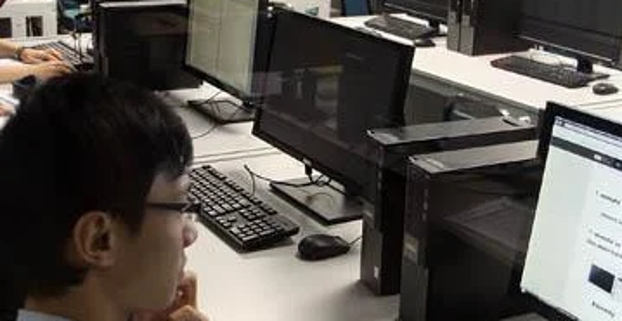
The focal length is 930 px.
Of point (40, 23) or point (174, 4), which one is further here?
point (40, 23)

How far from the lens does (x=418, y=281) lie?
1594 mm

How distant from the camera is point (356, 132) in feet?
6.71

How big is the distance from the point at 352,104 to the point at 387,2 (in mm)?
2762

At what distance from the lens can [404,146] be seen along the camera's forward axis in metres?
1.67

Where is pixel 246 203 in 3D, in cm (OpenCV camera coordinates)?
(-15, 10, 212)

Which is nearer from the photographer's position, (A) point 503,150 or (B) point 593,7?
(A) point 503,150

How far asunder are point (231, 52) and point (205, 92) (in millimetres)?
486

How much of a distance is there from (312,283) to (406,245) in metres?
0.25

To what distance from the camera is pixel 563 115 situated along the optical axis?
139cm

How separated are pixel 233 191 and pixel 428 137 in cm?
65

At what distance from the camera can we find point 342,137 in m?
2.09

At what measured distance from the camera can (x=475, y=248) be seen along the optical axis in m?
1.61

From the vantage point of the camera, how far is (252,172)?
2411 mm

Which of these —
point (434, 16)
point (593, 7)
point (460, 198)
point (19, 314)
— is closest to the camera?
point (19, 314)

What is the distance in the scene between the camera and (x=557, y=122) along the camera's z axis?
1405 mm

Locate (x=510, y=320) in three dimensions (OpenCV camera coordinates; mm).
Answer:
(360, 287, 1666)

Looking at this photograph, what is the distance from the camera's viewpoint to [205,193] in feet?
7.21

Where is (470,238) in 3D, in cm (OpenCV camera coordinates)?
(28, 13, 160)

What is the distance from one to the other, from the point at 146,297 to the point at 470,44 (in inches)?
129

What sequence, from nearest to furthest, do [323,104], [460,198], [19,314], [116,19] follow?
[19,314], [460,198], [323,104], [116,19]

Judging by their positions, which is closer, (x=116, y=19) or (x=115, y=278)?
(x=115, y=278)

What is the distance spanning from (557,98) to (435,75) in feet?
1.70
